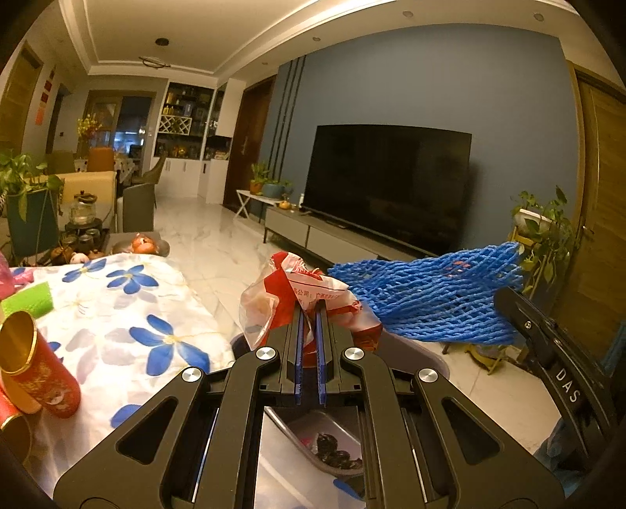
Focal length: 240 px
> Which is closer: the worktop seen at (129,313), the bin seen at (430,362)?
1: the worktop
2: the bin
1
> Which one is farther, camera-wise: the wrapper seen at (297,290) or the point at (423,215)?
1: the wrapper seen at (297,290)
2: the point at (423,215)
2
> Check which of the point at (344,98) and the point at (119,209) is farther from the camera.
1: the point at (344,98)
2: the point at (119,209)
1
